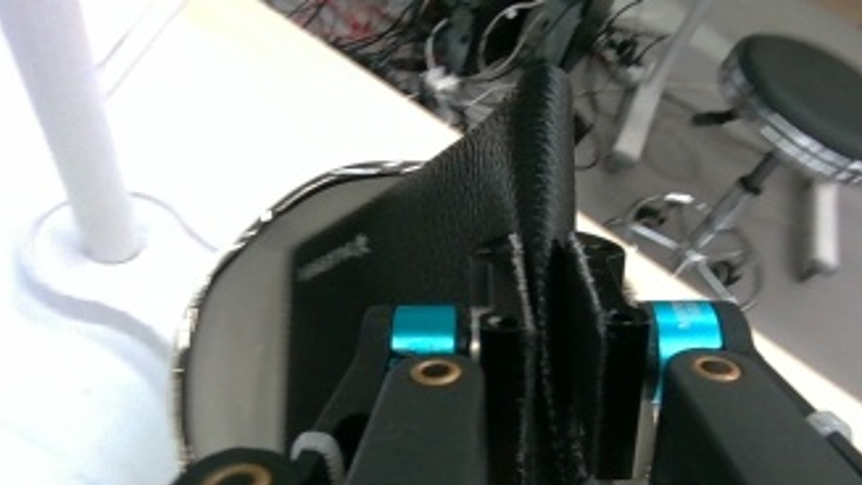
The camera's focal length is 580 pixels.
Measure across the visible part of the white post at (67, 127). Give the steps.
True span ≈ 2.0 cm
Edges: (45, 136), (104, 114)
Span in the image = √((104 - 45)² + (136 - 114)²) = 63 px
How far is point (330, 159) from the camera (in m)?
0.30
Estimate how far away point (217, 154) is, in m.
0.28
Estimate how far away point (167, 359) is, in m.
0.21
